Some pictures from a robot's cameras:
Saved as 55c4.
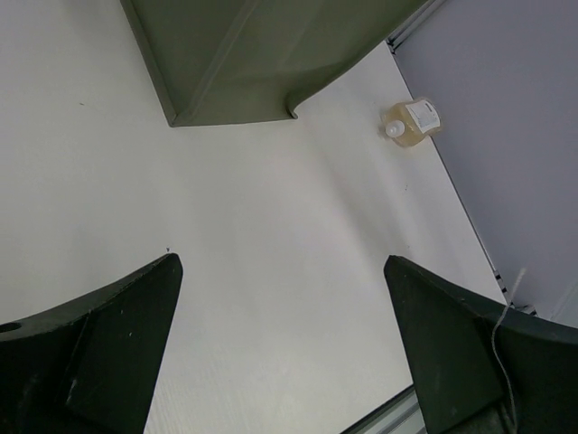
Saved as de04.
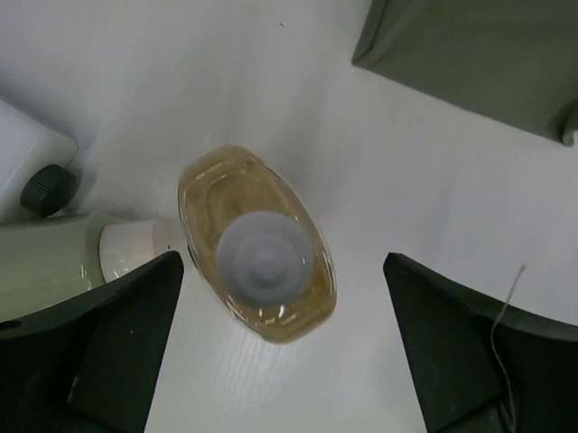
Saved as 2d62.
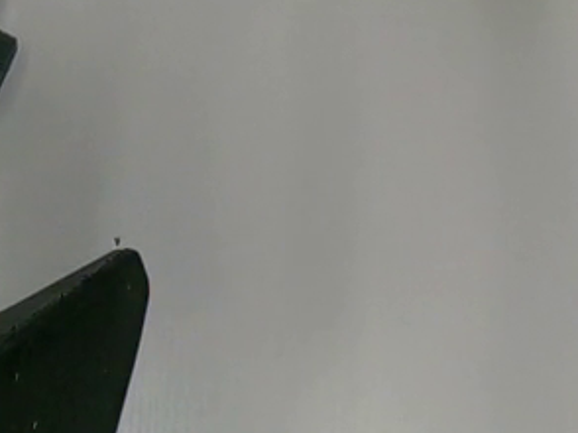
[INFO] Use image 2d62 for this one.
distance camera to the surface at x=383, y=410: 37.9 cm
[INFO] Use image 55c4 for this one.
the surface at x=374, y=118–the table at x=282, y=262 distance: 40.2 cm
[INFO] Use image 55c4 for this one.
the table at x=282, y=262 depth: 44.7 cm
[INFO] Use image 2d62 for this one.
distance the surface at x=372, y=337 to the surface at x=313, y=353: 3.3 cm
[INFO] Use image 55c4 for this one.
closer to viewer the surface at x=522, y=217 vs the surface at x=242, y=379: the surface at x=242, y=379
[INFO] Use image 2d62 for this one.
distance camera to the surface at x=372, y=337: 38.2 cm
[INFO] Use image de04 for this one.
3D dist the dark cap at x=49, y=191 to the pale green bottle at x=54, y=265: 5.9 cm
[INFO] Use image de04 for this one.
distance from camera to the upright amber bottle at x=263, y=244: 11.1 cm
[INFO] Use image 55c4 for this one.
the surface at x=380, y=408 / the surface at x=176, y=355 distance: 27.2 cm
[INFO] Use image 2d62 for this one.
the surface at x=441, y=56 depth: 42.4 cm
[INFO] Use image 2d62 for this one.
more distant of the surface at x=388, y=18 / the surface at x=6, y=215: the surface at x=388, y=18
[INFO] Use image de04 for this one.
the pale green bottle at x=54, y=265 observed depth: 20.5 cm
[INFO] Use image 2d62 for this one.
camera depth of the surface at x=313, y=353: 36.7 cm
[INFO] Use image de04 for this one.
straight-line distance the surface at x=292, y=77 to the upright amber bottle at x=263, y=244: 21.5 cm
